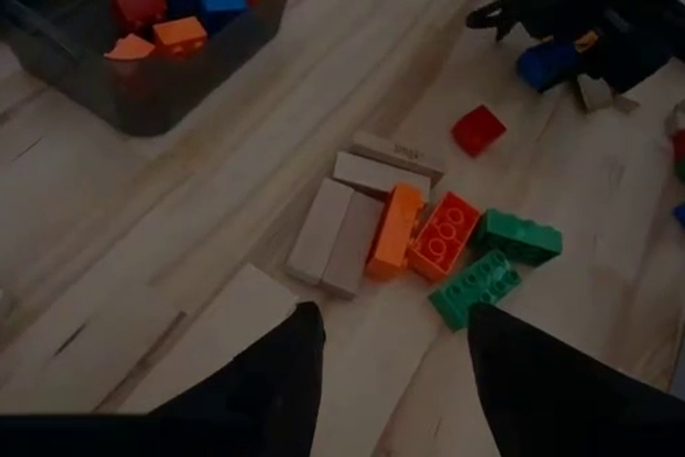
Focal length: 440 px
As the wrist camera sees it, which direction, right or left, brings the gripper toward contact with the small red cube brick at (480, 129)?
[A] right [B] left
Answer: [A]
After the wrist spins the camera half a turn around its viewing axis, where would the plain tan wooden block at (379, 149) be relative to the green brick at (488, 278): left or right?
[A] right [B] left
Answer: [A]
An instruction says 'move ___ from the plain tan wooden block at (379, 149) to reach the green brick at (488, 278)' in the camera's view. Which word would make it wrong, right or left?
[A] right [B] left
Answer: [B]
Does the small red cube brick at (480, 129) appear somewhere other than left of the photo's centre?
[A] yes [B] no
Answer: [A]
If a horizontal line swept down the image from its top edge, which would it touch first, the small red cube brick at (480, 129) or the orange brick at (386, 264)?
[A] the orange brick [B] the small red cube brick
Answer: [B]
